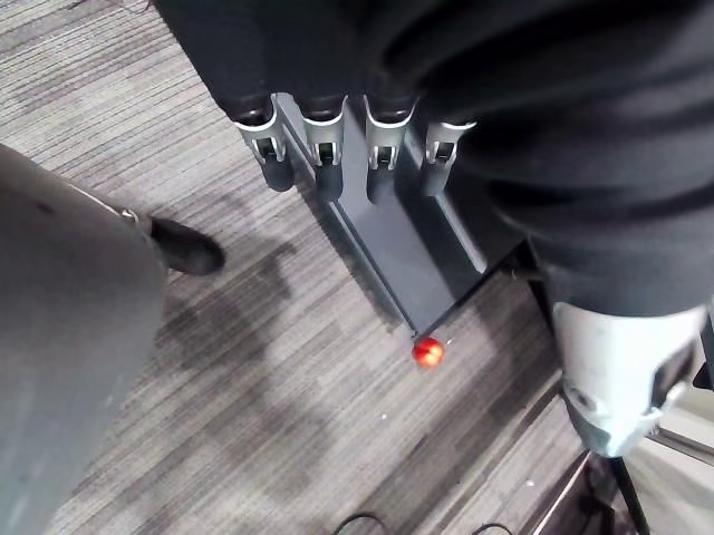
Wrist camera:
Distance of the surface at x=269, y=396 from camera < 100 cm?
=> yes
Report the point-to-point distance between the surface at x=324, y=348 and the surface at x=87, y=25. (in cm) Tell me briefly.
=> Close to 60.9 cm.
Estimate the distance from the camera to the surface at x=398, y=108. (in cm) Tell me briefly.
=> Estimated at 11.1 cm.
